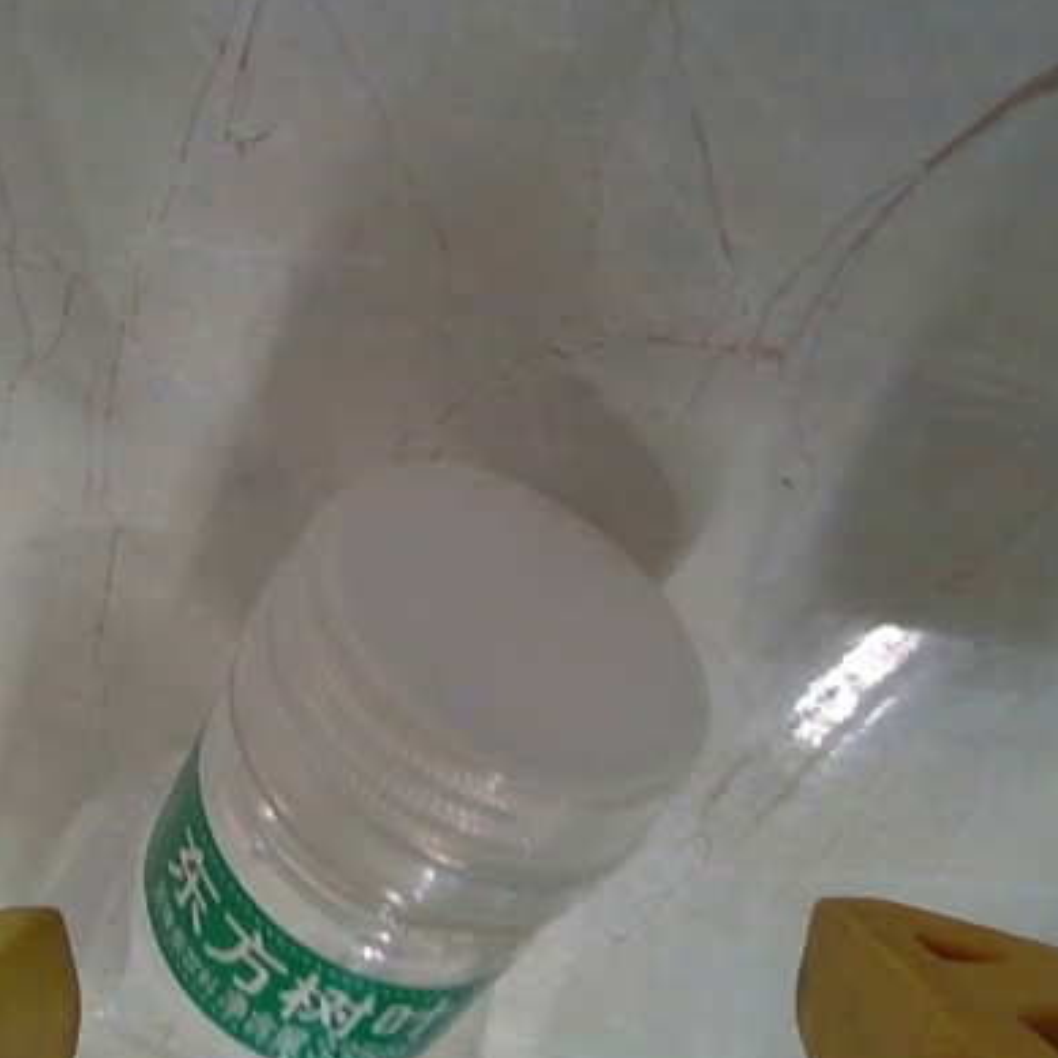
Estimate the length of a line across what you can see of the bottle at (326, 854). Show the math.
True span ~ 3.5 cm
Opposite edges: (185, 767), (504, 964)
Span in pixels = sqrt((504 - 185)**2 + (964 - 767)**2) = 375 px
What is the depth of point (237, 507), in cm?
12.4
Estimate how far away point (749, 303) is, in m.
0.09
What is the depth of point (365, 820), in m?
0.09
